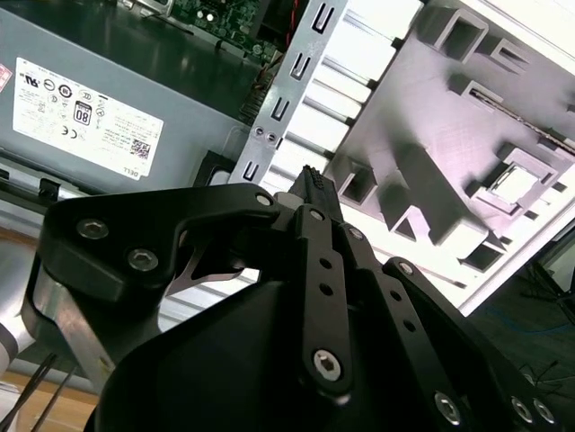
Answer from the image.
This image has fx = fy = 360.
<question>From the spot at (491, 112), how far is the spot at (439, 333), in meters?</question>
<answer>0.304 m</answer>
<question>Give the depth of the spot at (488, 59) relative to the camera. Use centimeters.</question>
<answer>30.7 cm</answer>
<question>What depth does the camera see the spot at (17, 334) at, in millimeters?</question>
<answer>404 mm</answer>
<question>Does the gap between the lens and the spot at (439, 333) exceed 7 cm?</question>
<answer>yep</answer>
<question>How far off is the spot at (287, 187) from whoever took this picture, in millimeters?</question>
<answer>391 mm</answer>
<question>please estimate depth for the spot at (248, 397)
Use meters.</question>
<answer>0.061 m</answer>
